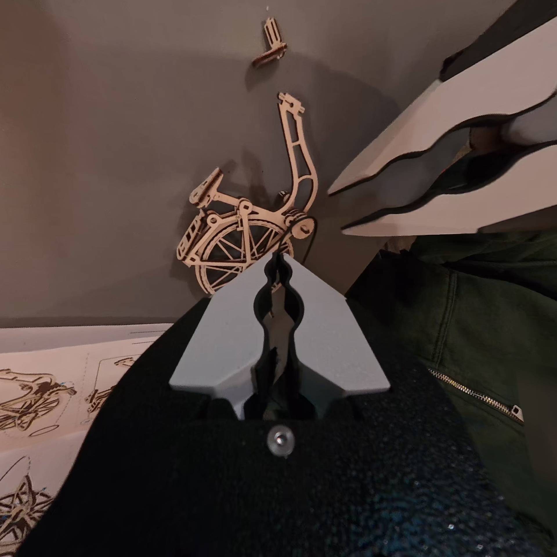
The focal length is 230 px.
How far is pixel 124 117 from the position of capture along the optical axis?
0.343 ft

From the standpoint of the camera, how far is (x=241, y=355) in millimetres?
72

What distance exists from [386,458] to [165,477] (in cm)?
4.3

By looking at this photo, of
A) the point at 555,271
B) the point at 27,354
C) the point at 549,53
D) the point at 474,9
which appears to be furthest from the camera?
the point at 555,271

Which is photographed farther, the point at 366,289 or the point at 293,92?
the point at 366,289

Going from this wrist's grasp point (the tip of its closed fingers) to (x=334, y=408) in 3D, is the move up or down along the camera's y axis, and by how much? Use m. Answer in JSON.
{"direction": "down", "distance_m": 0.048}

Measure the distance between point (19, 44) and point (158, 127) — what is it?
0.150 feet

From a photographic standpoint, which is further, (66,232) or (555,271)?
(555,271)

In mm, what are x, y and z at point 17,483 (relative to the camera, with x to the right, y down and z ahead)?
(-149, 117, 134)

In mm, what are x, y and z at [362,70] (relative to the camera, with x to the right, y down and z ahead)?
(57, -142, 160)

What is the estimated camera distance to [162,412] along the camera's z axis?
0.190 feet

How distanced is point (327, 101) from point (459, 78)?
0.081 m

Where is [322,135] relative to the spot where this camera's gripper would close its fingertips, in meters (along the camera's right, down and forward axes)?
(0.031, -0.086, 0.014)

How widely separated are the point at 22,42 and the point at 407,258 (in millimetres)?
392

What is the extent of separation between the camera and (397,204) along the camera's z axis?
26.0 cm

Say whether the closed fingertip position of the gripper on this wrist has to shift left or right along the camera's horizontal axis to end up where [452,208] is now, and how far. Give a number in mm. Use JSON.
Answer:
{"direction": "right", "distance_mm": 83}

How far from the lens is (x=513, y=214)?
0.106 m

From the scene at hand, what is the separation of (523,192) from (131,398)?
166 mm

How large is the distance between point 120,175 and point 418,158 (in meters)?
0.267

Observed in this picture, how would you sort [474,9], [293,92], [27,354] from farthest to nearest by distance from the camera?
[474,9], [293,92], [27,354]

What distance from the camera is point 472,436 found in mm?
241

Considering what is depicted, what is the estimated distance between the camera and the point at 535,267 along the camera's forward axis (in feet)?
0.896

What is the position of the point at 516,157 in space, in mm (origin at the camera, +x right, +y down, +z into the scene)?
(102, -51, 100)

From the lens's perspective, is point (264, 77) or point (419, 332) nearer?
point (264, 77)

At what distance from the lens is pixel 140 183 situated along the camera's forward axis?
11.9 cm

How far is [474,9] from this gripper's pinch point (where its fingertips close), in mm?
261

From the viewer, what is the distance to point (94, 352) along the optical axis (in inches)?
5.18
